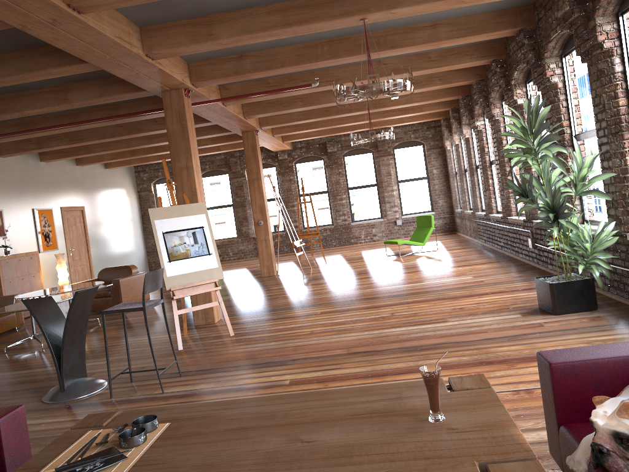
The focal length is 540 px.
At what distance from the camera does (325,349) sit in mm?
5071

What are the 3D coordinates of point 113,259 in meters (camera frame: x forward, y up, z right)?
(14.61, -1.31, -5.40)

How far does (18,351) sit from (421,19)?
6609 millimetres

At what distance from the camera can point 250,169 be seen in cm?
1144

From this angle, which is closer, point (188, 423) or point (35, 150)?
point (188, 423)

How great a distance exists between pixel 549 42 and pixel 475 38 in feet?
2.97

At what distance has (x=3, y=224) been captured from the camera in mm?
10442

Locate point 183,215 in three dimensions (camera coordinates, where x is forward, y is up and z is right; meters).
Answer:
(6.34, -0.05, -1.53)

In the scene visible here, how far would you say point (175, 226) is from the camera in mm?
6247

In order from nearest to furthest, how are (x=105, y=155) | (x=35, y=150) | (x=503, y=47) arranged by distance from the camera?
(x=503, y=47)
(x=35, y=150)
(x=105, y=155)

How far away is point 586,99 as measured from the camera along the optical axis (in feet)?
19.6

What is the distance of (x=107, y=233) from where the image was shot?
47.6ft

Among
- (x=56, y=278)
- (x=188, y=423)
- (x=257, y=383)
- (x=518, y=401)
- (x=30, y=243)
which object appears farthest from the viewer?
(x=56, y=278)

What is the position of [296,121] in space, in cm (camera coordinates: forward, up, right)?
(1132, 186, -36)

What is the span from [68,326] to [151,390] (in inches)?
35.5

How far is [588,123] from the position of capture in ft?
19.7

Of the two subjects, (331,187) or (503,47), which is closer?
(503,47)

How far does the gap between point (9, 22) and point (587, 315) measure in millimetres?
5496

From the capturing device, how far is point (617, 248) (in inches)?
207

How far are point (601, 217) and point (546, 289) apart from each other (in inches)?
53.7

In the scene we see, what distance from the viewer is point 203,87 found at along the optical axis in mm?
7573

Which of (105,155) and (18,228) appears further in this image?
(105,155)

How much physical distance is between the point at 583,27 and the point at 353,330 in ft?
12.1
